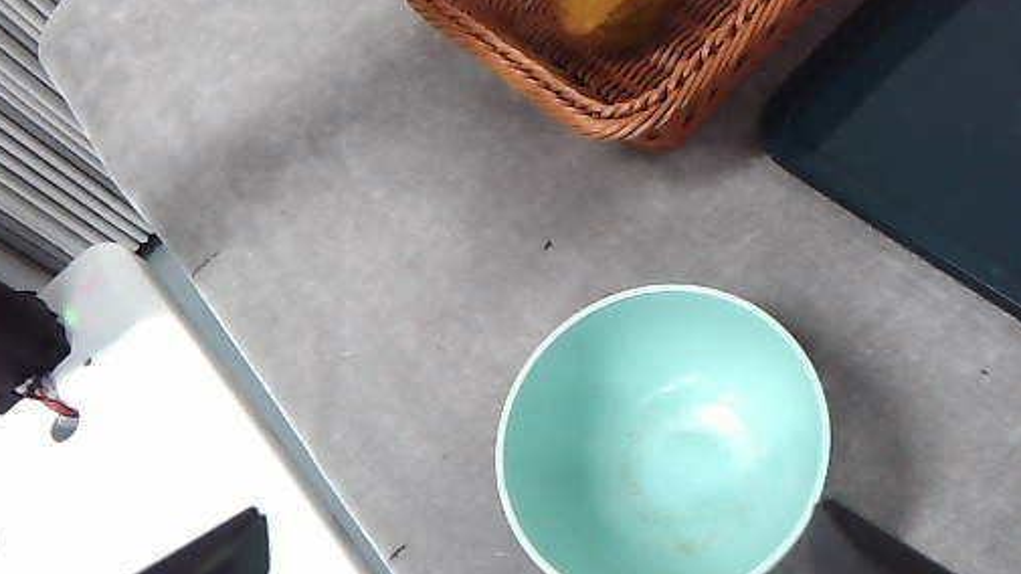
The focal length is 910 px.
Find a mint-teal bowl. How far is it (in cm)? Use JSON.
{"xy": [666, 429], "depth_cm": 37.6}
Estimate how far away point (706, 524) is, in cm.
35.2
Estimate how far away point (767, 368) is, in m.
0.346
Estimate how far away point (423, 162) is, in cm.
49.5
